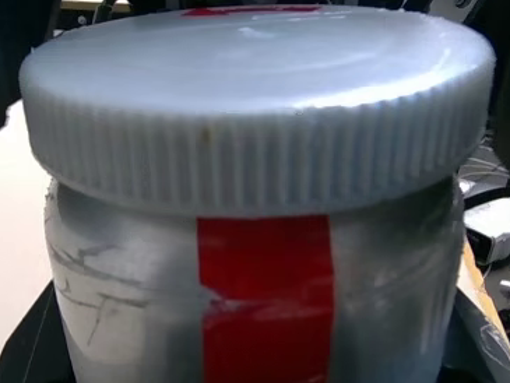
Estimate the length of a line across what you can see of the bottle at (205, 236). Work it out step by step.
Actual size ≈ 5.5 cm
Edge pixels: (46, 236), (463, 236)
Apparent size = 463 - 46 = 417 px
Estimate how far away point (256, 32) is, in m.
0.076
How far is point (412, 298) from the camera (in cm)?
6.8
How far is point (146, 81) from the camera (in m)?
0.060
